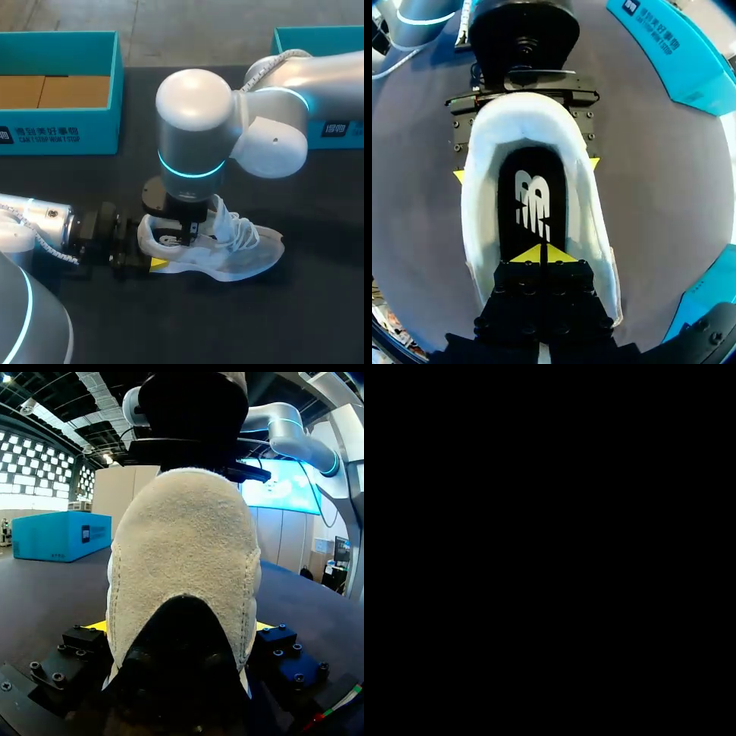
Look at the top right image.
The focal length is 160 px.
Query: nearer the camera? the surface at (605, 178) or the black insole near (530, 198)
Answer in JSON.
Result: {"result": "black insole near (530, 198)"}
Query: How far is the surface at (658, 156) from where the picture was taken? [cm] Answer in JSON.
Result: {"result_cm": 19.6}
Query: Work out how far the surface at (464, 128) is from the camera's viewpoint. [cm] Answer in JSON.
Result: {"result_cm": 10.9}
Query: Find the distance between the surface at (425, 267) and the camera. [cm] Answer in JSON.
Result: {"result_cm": 13.9}
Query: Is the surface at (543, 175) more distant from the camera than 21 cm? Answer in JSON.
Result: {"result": false}
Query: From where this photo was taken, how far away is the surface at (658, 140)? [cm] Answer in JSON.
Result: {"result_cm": 19.8}
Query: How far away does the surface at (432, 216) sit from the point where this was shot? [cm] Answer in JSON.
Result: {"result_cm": 14.8}
